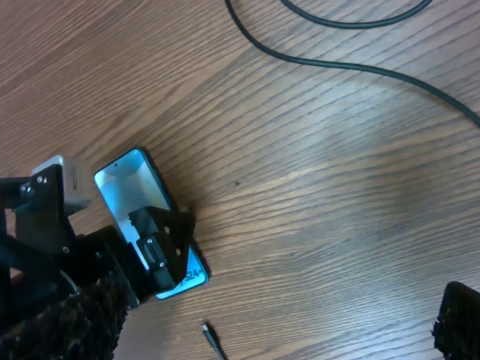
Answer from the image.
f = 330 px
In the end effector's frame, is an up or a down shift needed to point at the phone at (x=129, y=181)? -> Down.
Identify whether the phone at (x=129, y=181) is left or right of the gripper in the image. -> Left.
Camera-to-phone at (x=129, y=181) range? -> 33.9 centimetres.
